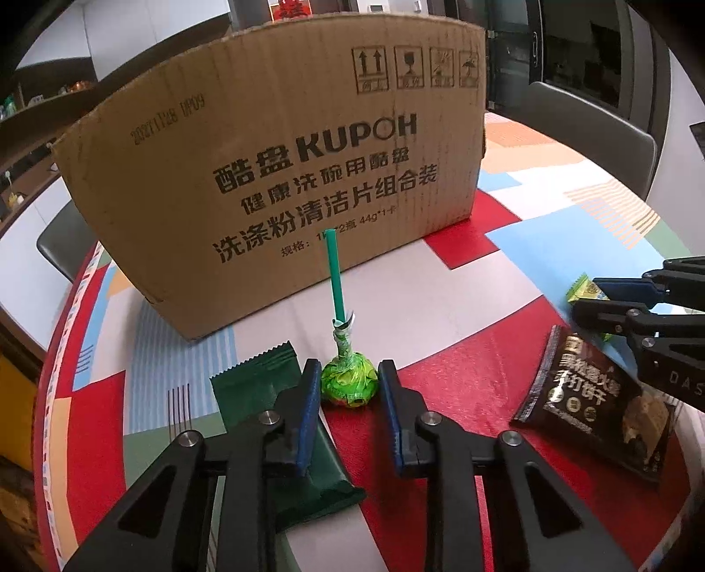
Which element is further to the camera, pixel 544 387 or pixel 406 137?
pixel 406 137

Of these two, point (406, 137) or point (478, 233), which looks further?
point (478, 233)

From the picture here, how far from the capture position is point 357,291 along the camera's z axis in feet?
0.551

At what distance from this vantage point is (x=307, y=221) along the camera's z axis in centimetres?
13.5

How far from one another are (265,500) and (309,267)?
0.129 metres

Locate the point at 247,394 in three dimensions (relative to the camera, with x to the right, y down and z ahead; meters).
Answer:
(-0.052, 0.049, 0.126)

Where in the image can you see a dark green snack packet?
[273, 396]

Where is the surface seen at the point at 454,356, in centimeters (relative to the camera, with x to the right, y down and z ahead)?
(5.4, 3.0, 13.1)

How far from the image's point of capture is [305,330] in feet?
0.510

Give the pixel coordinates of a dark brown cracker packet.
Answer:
(595, 400)

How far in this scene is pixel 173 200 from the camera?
0.094 metres

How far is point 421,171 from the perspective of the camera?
142 millimetres

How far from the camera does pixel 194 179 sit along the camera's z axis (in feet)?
0.303

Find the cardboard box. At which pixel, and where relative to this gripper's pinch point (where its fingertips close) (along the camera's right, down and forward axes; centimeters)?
(282, 176), offset (-3.0, -9.0, -1.9)

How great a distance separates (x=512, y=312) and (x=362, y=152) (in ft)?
0.404

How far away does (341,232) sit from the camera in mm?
150

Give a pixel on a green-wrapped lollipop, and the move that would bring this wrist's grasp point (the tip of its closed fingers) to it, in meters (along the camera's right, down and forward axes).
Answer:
(350, 382), offset (0.001, -0.001, -0.025)

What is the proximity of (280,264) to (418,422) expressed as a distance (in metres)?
0.110

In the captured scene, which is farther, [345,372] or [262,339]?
[262,339]

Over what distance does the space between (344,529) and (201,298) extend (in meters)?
0.139

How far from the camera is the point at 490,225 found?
0.630 feet
